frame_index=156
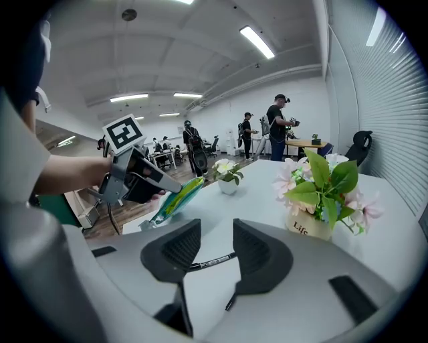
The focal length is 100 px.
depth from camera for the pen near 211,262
In camera coordinates, the pen near 211,262 has a depth of 6.6 inches.
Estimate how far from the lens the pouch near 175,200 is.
In this image, the depth of the pouch near 175,200 is roughly 7.7 inches.
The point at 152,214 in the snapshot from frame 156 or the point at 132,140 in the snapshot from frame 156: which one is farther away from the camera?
Of the two, the point at 152,214 in the snapshot from frame 156 and the point at 132,140 in the snapshot from frame 156, the farther is the point at 152,214 in the snapshot from frame 156.
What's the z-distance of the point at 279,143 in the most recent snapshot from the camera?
The range from the camera to the point at 279,143 in the most recent snapshot is 57.9 inches.
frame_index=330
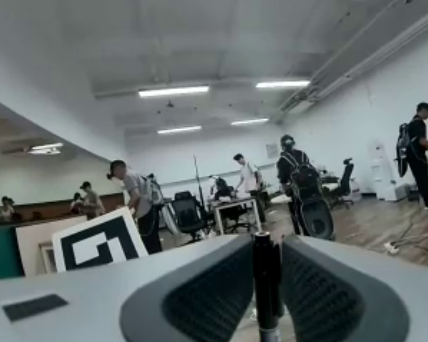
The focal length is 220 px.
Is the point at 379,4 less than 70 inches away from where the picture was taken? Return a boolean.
False
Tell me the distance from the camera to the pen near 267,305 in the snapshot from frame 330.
The estimated depth of the pen near 267,305 in the snapshot from frame 330 from the camera is 4.4 inches.
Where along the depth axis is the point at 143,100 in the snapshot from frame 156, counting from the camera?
The camera is separated from the point at 143,100 in the snapshot from frame 156 by 136.3 inches.
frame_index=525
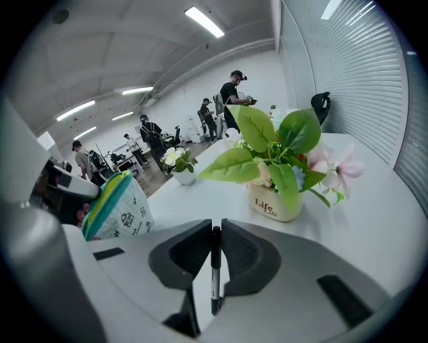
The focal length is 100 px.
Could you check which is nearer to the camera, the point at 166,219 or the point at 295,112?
Comparing the point at 166,219 with the point at 295,112, the nearer to the camera is the point at 295,112.
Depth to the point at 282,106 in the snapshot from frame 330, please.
Along the camera's viewing axis, the point at 282,106 in the snapshot from frame 330 is 226.3 inches out.
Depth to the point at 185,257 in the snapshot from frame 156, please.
The distance between the lens and the point at 185,257 in the snapshot from frame 156 is 2.9 inches.
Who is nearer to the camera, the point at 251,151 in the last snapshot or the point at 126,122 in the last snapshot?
Of the point at 251,151 in the last snapshot and the point at 126,122 in the last snapshot, the camera is closer to the point at 251,151 in the last snapshot.
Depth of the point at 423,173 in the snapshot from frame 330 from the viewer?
The range from the camera to the point at 423,173 in the snapshot from frame 330 is 85.9 inches.
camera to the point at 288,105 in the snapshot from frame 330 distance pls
The point at 288,105 in the snapshot from frame 330 appears at a camera distance of 218.9 inches.
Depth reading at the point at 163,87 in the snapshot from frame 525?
The scene depth at the point at 163,87 in the snapshot from frame 525 is 133.7 inches.
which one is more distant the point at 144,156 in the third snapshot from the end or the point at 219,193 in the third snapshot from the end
Checking the point at 144,156 in the third snapshot from the end against the point at 219,193 in the third snapshot from the end, the farther from the camera turns out to be the point at 219,193 in the third snapshot from the end.
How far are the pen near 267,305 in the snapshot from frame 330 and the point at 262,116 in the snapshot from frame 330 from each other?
A string stretched from the pen near 267,305 in the snapshot from frame 330 to the point at 262,116 in the snapshot from frame 330 would measure 243.6 inches.
